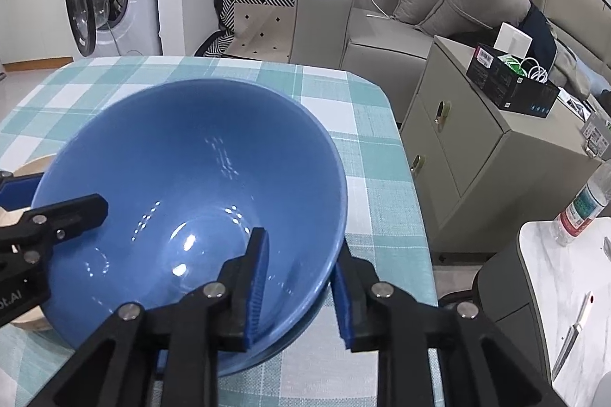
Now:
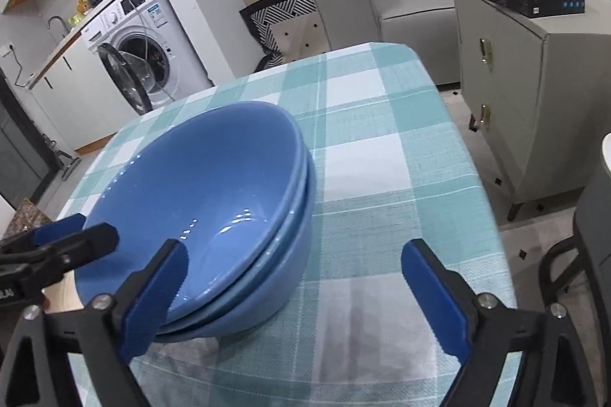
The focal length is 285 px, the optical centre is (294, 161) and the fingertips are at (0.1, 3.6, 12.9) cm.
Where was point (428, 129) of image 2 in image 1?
[392, 184]
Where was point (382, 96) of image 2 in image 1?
[353, 135]
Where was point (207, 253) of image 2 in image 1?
[172, 245]
